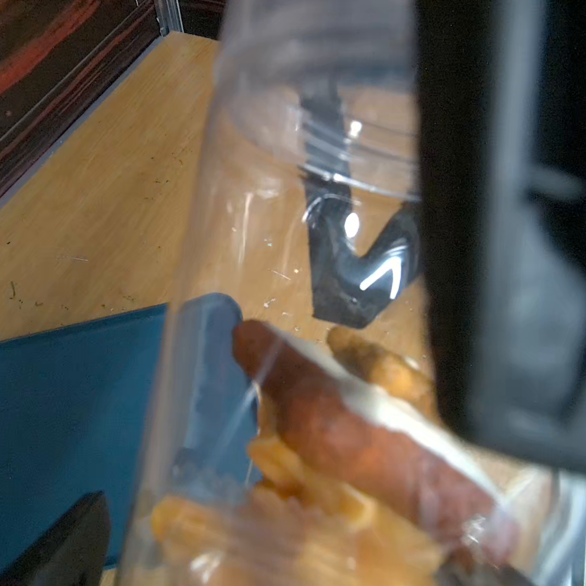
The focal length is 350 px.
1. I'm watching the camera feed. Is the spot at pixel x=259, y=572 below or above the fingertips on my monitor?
below
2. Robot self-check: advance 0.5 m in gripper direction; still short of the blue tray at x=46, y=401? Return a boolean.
false
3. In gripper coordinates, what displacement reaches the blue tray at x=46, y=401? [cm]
20.9 cm to the left; 14.9 cm down; 21.8 cm forward
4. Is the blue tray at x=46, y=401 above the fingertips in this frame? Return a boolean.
true
